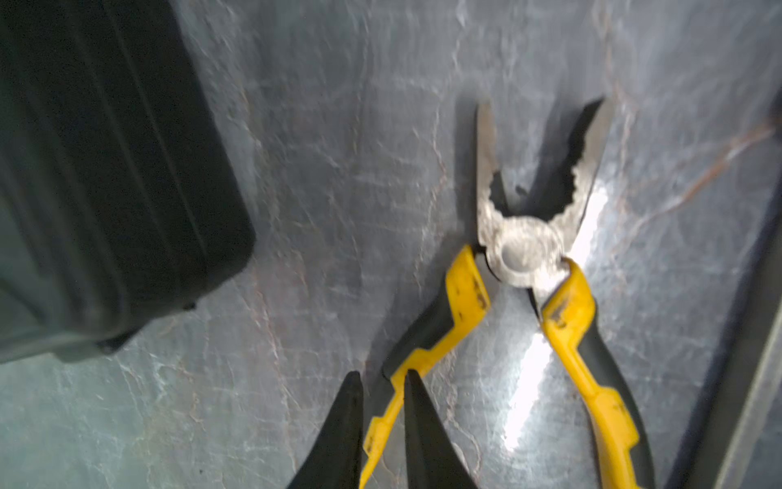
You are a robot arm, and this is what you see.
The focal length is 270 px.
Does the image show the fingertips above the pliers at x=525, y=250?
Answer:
nope
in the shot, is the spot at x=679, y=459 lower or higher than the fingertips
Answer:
lower
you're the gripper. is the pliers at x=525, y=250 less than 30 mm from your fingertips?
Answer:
nope
